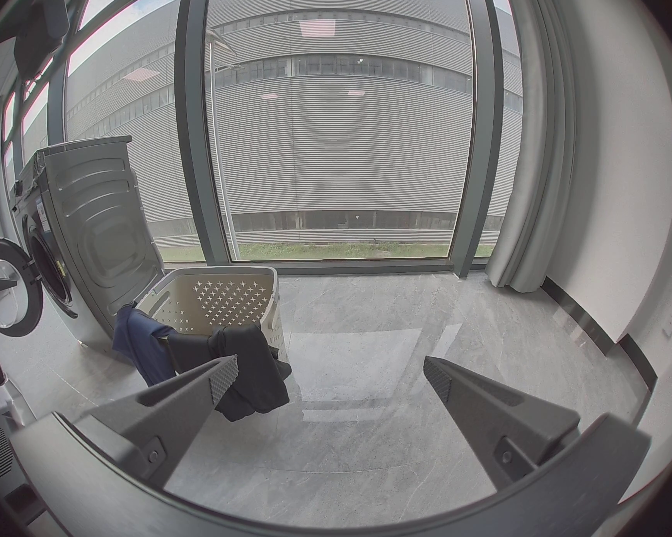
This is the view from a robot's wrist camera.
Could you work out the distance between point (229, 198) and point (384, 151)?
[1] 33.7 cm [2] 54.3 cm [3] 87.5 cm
[3]
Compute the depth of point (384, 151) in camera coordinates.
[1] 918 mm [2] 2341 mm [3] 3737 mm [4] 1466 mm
[1]
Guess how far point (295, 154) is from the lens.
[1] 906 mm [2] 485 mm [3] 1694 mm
[1]
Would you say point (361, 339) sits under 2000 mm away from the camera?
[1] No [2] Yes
[2]
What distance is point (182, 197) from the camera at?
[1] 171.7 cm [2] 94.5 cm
[2]
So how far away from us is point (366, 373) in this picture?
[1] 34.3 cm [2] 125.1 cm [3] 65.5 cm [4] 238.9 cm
[3]
